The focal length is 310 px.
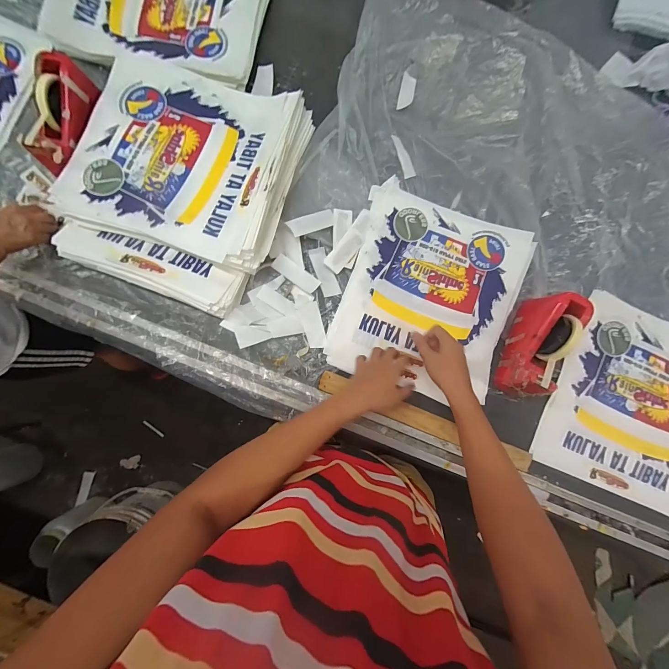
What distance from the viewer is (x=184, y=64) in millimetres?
626

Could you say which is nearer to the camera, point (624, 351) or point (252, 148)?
point (252, 148)

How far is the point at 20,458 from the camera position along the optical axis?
4.150ft

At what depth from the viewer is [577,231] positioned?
683 millimetres

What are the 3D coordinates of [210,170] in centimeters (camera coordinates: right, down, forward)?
(-23.6, -31.4, 58.8)

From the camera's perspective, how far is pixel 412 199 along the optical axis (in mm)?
659

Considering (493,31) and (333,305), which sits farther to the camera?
(493,31)

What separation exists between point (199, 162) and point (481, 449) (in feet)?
2.257

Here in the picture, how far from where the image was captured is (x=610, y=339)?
64.7 cm

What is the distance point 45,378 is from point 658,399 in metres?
1.842

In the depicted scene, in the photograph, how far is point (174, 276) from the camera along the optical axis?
56.5 centimetres

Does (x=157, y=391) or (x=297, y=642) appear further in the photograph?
(x=157, y=391)

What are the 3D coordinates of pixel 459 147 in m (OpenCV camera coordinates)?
(0.277, -0.412, 0.680)

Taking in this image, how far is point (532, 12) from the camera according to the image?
0.771m

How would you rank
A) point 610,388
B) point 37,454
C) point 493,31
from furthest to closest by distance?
point 37,454, point 493,31, point 610,388

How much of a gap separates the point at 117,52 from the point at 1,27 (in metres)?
0.274

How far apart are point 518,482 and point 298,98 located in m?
0.713

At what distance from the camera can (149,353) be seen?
0.583 m

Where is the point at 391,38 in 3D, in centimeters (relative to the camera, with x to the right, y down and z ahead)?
(13.0, -67.1, 69.9)

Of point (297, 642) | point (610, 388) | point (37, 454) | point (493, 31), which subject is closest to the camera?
point (297, 642)

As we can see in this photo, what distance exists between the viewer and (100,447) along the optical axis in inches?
52.69

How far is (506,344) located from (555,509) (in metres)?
0.327

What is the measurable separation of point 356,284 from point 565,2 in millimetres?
905
